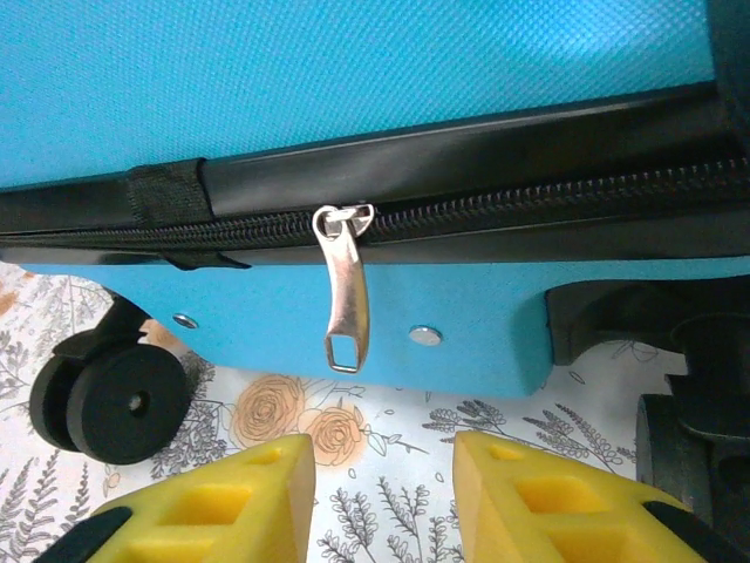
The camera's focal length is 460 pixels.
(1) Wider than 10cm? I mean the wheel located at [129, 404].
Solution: no
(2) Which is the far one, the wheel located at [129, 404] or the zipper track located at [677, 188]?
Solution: Looking at the wheel located at [129, 404] and the zipper track located at [677, 188], the one further back is the wheel.
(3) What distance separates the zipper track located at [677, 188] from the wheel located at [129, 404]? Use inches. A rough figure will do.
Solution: As the crow flies, the zipper track located at [677, 188] to the wheel located at [129, 404] is 9in.
